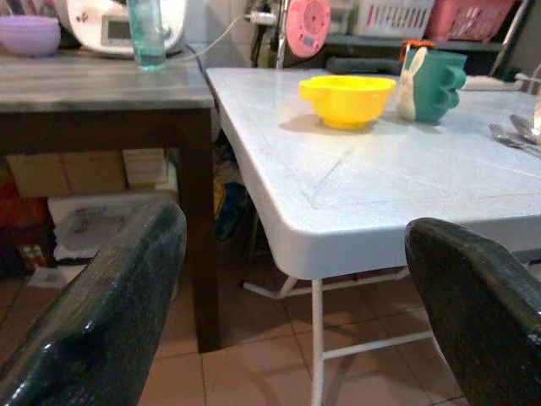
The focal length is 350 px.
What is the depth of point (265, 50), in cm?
107.8
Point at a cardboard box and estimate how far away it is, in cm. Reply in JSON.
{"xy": [44, 175], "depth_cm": 102.7}
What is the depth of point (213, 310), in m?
0.895
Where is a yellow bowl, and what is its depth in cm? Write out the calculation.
Location: (348, 101)
Edge pixels: (309, 101), (386, 103)
Size in the image = √((386 - 309)² + (103 - 101)²) = 77 px
Real size ≈ 10.0 cm
Distance = focal length · real size / size in the image = 350 · 10.0 / 77 = 45.5 cm
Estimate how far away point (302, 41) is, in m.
0.851
